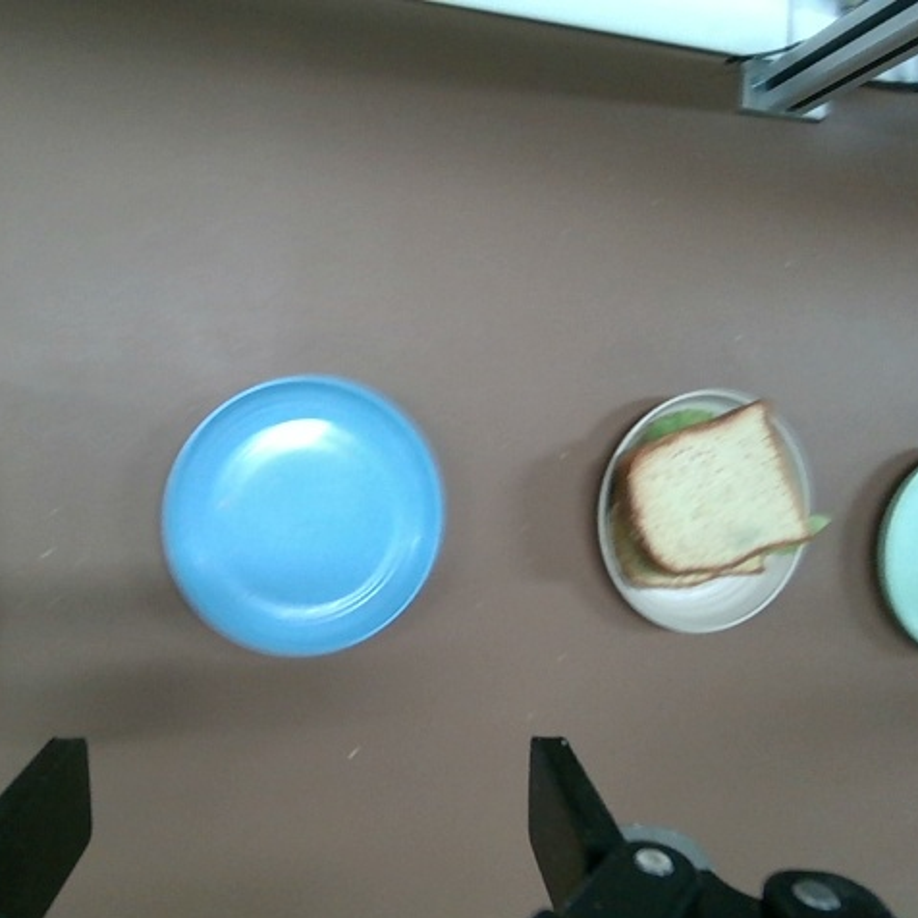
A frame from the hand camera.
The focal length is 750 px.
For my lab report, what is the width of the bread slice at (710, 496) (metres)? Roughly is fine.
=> ~0.13 meters
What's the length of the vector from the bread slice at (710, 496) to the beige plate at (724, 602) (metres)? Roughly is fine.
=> ~0.13 meters
